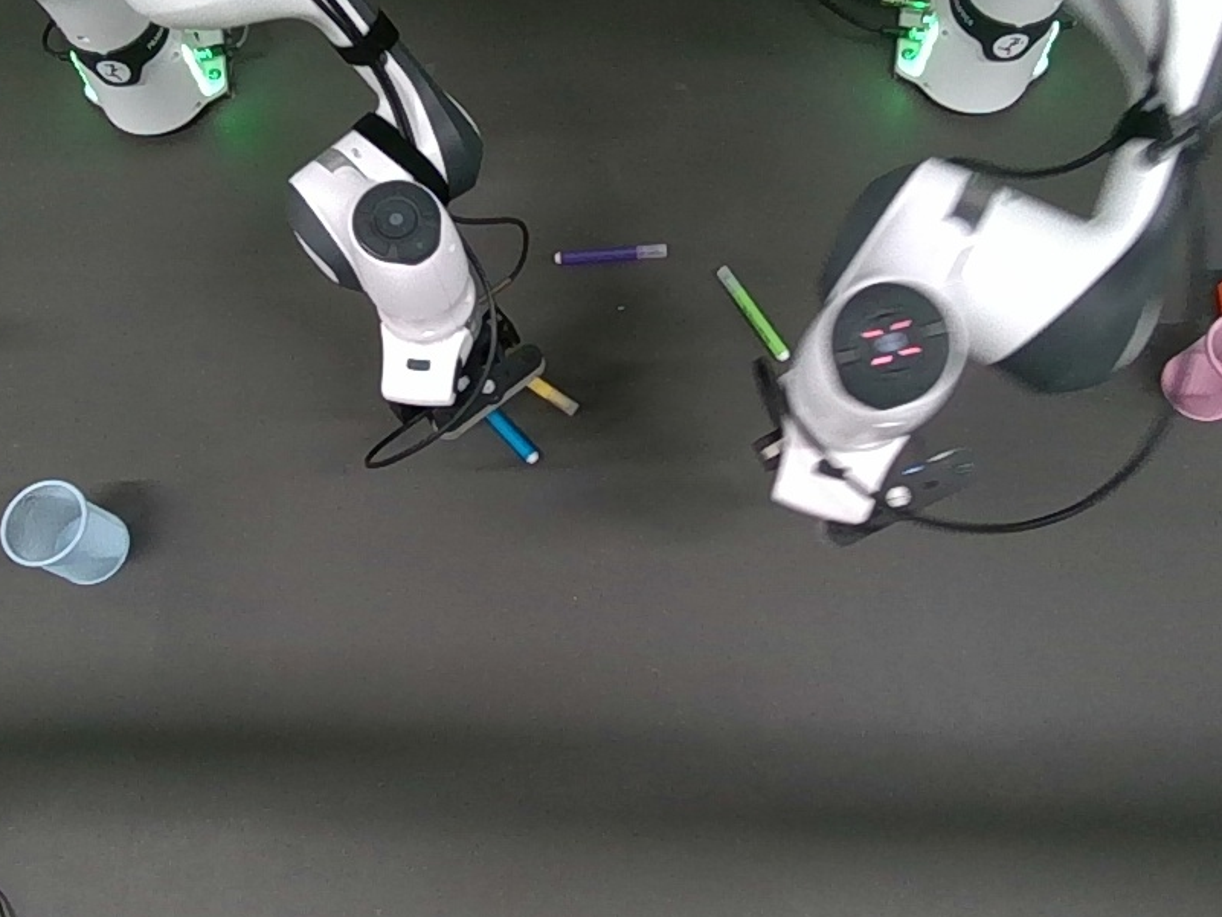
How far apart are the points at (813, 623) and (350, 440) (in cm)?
53.5
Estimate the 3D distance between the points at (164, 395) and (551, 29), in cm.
67.1
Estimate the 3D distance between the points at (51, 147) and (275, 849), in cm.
90.0
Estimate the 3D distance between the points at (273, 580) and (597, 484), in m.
0.36
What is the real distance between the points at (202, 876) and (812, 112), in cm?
109.3
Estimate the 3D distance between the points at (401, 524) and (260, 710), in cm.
23.6
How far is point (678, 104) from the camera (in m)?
1.24
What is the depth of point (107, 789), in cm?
99.0
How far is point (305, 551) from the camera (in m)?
1.07
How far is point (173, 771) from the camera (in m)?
1.00
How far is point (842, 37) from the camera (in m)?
1.27
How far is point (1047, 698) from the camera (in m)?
0.98
